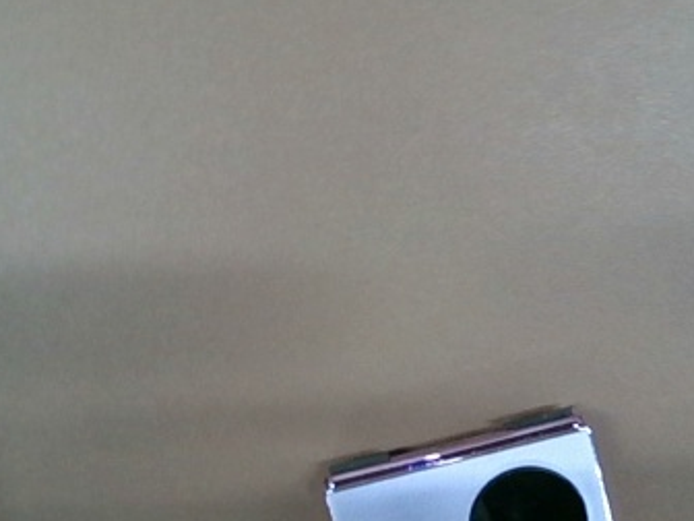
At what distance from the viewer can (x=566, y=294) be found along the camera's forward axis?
0.22 metres

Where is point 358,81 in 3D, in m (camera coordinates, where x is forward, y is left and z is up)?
(0.221, -0.003, 0.049)

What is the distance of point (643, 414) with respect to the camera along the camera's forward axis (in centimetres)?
22.5

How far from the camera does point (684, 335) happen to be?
0.22 metres

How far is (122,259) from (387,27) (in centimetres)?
9.8

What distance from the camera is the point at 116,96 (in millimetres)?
224

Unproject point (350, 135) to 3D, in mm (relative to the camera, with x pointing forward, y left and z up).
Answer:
(223, -1, 34)

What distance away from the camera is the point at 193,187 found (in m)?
0.23

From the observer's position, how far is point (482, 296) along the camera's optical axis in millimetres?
225

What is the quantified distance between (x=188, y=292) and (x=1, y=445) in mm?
71

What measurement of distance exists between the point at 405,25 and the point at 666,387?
4.94 inches

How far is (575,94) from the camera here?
0.720 ft

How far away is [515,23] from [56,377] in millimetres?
162

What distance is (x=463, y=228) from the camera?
8.79 inches

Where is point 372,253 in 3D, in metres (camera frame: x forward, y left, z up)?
(0.225, -0.007, 0.002)

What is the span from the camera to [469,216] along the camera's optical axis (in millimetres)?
223

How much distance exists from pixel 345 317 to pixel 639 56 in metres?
0.11

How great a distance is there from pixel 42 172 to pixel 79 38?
3.8 centimetres
